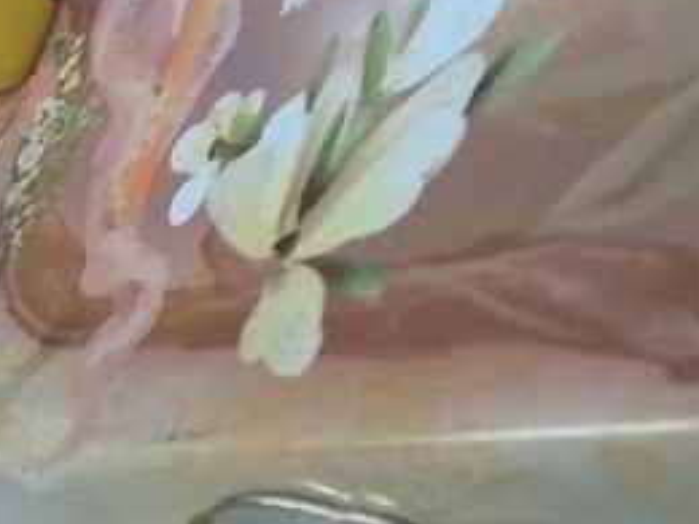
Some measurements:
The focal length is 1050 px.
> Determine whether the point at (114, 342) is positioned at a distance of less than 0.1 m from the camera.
yep
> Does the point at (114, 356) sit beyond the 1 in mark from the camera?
yep
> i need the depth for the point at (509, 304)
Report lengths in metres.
around 0.056 m
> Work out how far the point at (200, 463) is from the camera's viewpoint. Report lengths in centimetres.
around 6.9 cm
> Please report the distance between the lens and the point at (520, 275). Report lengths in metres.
around 0.057 m
